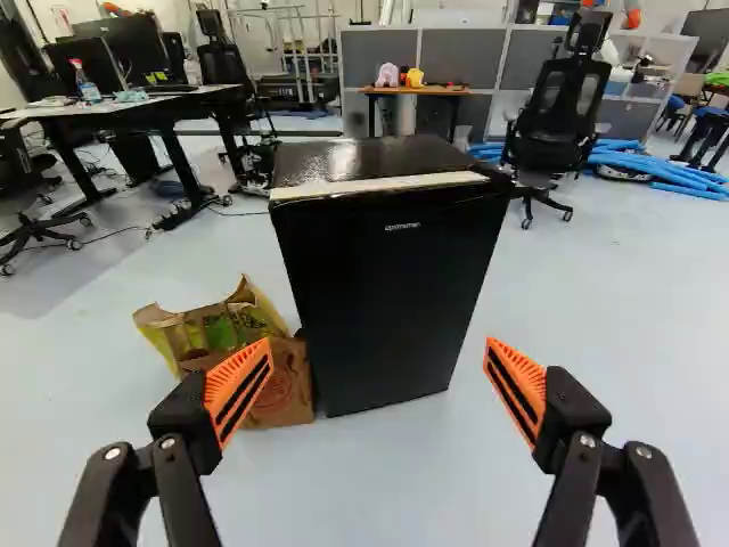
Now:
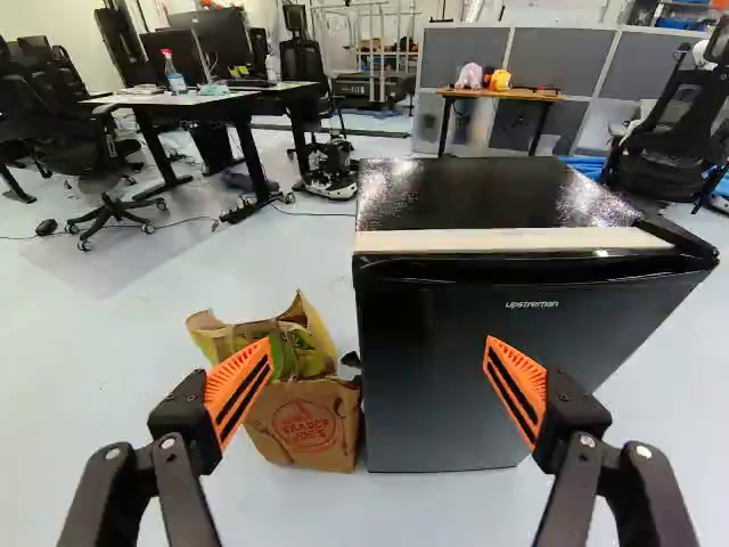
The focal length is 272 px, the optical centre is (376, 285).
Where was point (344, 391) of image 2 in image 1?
[293, 346]
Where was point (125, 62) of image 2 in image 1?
[25, 75]
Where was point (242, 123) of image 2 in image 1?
[165, 130]
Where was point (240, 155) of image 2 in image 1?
[168, 162]
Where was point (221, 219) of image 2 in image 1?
[154, 226]
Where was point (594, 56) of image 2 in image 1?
[491, 52]
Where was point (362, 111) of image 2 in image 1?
[293, 112]
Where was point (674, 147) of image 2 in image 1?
[551, 125]
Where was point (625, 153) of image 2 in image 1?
[517, 135]
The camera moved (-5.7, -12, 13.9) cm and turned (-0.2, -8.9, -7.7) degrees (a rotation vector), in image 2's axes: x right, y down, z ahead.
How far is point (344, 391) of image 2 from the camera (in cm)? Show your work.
Same point in image 1: (293, 346)
Lens distortion: small
With the camera's turn undone = (293, 346) rotated by (0.2, 8.9, 7.7) degrees = (330, 334)
Shift in y = 334 - 391 = -57 px
Pixels from centre = 334 - 285 = 49 px
Depth = (focal length * move down - pixels from centre * move ahead) / shift = (272 * (-12) - 49 * 13.9) / (-57) = (-3264 - 681.1) / (-57) = -3945.1 / (-57) = 69.2 cm
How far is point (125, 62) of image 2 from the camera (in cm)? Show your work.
Same point in image 1: (25, 75)
Lens distortion: too large to triangulate
Estimated depth ≈ 302.2 cm
